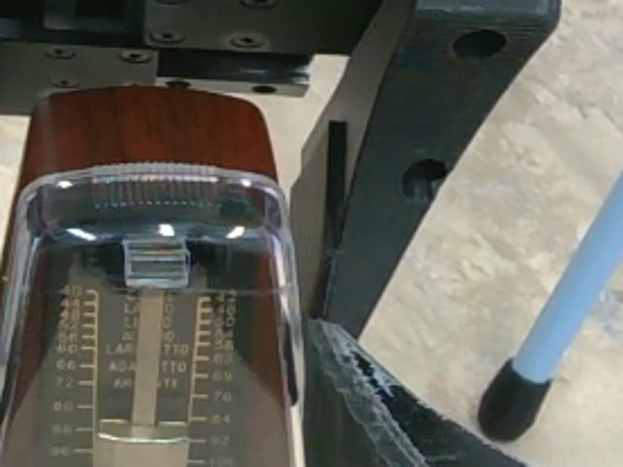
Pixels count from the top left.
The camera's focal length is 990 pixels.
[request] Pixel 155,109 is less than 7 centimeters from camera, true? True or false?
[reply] false
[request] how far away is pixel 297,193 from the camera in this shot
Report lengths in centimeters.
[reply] 21.5 centimeters
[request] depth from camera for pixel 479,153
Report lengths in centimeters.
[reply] 48.8 centimeters
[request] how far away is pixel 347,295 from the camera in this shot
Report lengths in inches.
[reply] 7.5 inches
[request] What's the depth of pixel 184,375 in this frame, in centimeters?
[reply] 13.6 centimeters
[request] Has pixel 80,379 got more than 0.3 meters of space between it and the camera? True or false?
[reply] false
